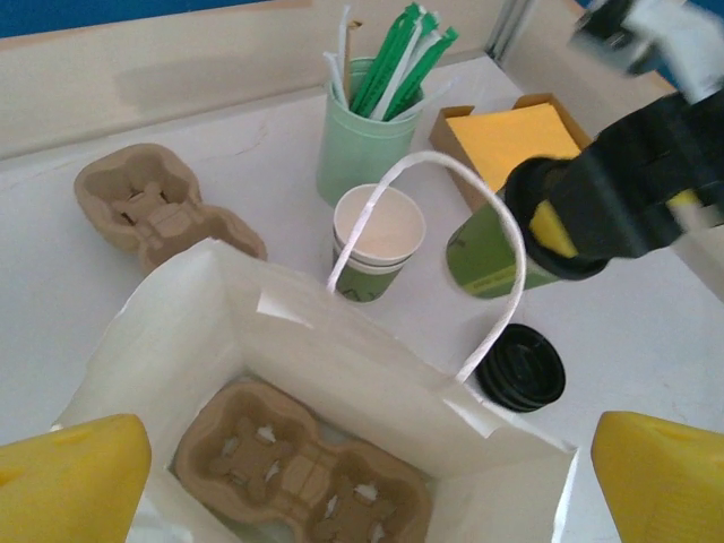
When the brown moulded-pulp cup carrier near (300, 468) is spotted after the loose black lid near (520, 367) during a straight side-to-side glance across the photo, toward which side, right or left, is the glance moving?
left
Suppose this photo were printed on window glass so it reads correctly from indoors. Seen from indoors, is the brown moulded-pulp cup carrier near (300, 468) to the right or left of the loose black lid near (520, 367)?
left
